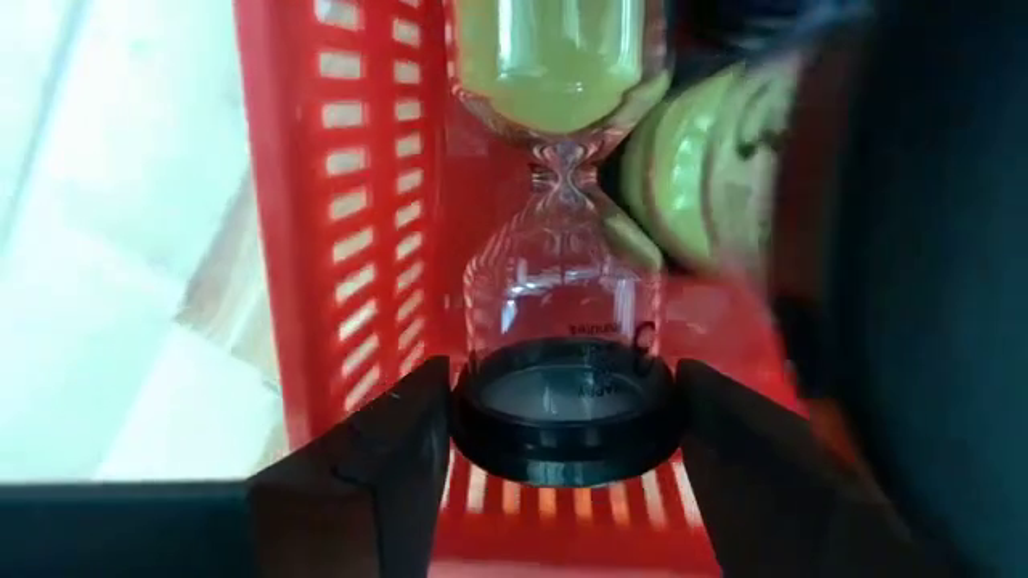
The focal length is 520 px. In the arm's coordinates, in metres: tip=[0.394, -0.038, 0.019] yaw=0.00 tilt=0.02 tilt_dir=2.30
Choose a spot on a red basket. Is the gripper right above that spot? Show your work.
Red basket: at (379, 167)
Going straight down, the gripper lands at: (564, 379)
Offset right in the image: about -0.038 m
Offset up in the image: about 0.041 m
Image right, in the arm's axes = (cos(yaw), sin(yaw)) = (cos(0.00), sin(0.00)) = (1.000, 0.000)
Image up, in the arm's axes = (-sin(yaw), cos(yaw)) = (0.000, 1.000)
Move = offset right * image right + offset up * image up = -0.038 * (1.000, 0.000) + 0.041 * (0.000, 1.000) = (-0.038, 0.041) m
Target = tip + move = (0.394, -0.038) + (-0.038, 0.041) = (0.356, 0.003) m
Length of the move = sqrt((-0.038)^2 + 0.041^2) = 0.056 m
Lined up (within 0.02 m)? 0.056 >= 0.02, so no
